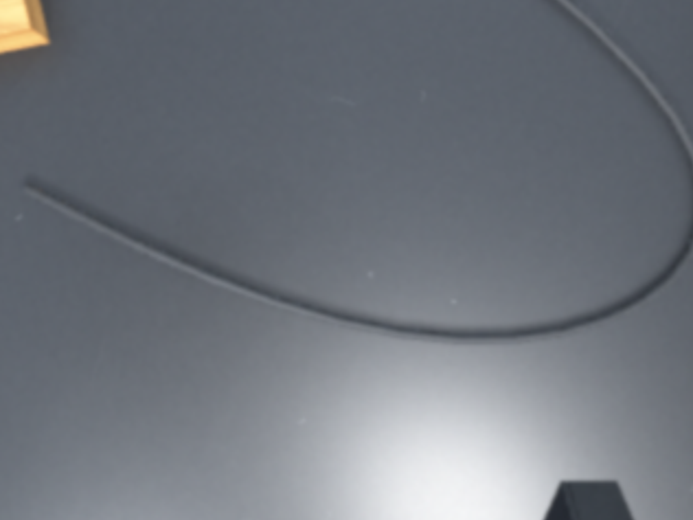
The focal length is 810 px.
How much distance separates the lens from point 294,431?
12.32 inches

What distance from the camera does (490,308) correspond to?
321mm

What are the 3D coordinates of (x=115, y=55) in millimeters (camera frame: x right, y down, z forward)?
(-82, -72, 284)

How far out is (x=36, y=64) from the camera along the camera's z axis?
0.916 feet

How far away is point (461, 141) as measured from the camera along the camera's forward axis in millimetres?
311

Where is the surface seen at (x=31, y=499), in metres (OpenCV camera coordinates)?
(-0.120, 0.091, 0.298)

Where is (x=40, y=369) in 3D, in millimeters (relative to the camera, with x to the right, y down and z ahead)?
(-114, 41, 292)

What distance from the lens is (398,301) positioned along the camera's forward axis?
314 mm

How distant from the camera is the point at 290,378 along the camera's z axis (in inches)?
12.21

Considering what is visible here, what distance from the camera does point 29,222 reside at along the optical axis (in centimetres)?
28.5

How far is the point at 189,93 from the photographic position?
0.952 feet

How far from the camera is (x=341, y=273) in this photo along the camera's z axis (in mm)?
309
